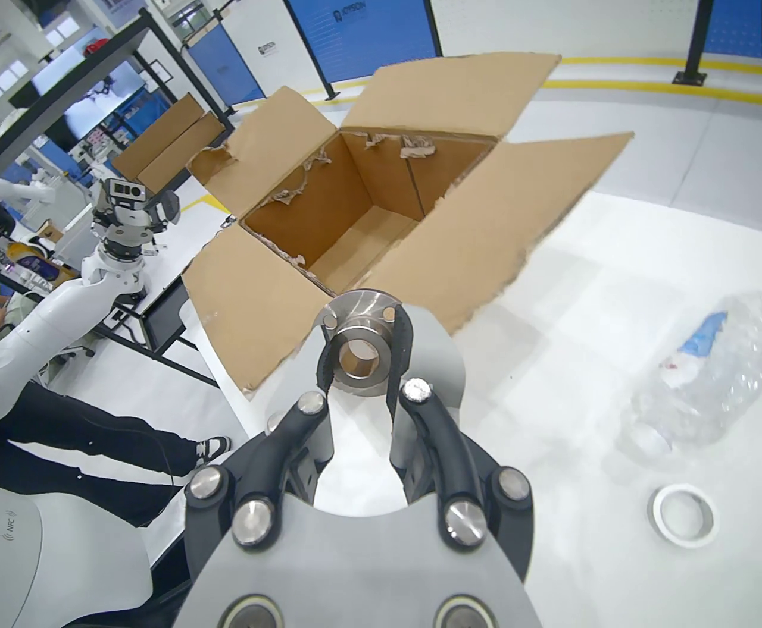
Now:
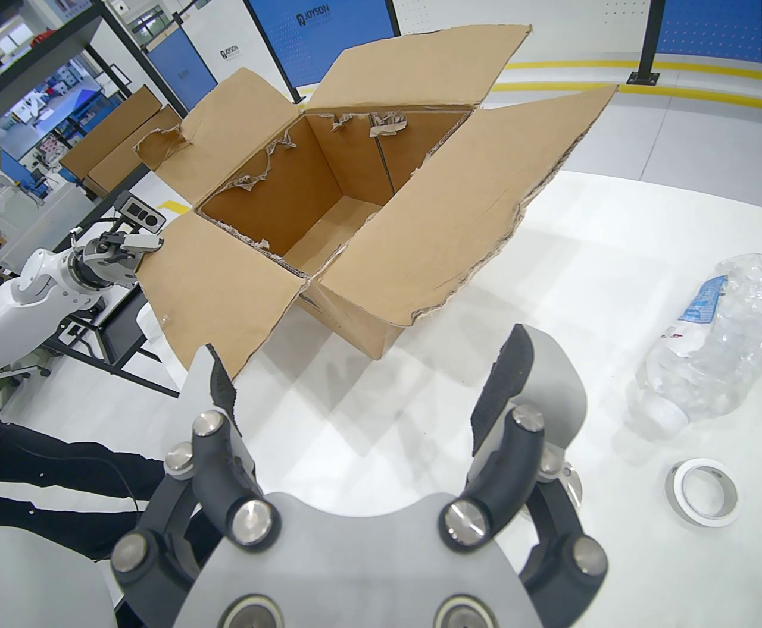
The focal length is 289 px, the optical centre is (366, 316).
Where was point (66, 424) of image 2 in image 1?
[109, 401]
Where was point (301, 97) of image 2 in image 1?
[335, 93]
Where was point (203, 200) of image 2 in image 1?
[246, 212]
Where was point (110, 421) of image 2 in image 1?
[149, 399]
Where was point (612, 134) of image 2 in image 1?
[653, 138]
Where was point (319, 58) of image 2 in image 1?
[353, 54]
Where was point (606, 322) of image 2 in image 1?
[613, 348]
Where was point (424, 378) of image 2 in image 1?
hidden
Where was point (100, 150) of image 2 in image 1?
[150, 153]
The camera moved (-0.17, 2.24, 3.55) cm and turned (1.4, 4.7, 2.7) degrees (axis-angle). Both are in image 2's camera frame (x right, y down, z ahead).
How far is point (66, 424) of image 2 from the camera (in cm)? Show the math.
Match in image 1: (109, 401)
Lens distortion: too large to triangulate
Estimated depth ≈ 166.7 cm
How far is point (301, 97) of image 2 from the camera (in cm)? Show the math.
Match in image 1: (335, 93)
Lens distortion: too large to triangulate
Estimated depth ≈ 267.0 cm
